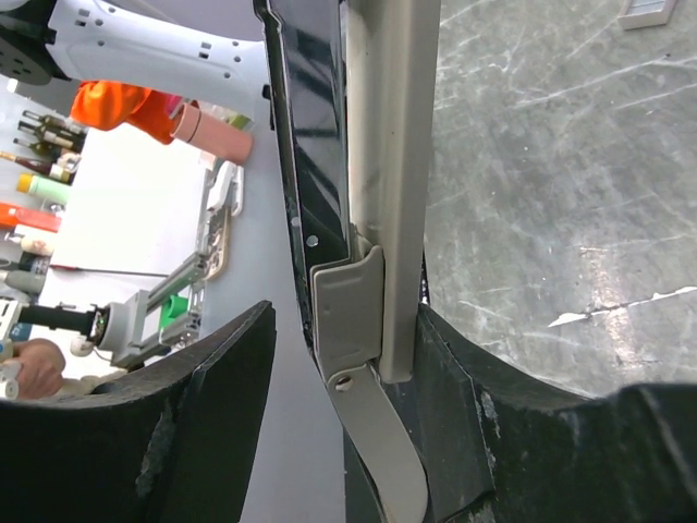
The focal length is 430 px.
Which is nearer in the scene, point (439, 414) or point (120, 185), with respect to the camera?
point (439, 414)

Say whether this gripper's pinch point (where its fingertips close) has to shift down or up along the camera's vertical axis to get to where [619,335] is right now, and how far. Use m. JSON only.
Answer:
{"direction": "down", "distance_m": 0.029}

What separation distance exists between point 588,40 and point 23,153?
2.87 metres

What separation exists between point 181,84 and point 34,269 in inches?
90.24

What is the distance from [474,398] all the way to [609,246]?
0.27 metres

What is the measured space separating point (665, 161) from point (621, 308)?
100 millimetres

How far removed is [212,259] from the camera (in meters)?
0.79

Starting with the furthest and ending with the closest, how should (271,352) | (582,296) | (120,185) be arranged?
(120,185) → (582,296) → (271,352)

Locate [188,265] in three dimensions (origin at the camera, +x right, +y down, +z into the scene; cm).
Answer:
(-32.8, 1.2, 83.7)

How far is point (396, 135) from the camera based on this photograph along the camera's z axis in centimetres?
10.2

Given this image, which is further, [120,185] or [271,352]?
[120,185]

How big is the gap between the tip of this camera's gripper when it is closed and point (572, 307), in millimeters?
212

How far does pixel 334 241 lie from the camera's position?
11.7 centimetres

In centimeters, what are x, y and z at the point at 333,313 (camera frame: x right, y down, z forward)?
(-0.6, 1.5, 12.2)

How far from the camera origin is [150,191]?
85.01 inches

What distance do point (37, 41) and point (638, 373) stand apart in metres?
0.52

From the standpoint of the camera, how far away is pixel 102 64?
1.265 ft

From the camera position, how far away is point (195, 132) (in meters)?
0.75

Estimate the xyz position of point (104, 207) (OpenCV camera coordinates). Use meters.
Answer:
(-1.291, -0.263, 2.174)

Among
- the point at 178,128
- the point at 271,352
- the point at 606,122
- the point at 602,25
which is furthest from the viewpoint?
the point at 178,128

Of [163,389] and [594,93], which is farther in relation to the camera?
[594,93]

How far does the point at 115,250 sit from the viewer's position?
6.861 feet

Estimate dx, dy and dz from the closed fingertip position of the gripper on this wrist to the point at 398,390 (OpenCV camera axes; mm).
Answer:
(43, 100, 236)

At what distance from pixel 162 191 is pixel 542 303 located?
2174 millimetres

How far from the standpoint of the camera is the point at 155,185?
216.6 cm

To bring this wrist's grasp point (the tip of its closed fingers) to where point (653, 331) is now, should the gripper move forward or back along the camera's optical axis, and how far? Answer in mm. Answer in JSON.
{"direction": "forward", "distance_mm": 105}

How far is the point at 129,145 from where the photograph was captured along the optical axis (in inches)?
89.33
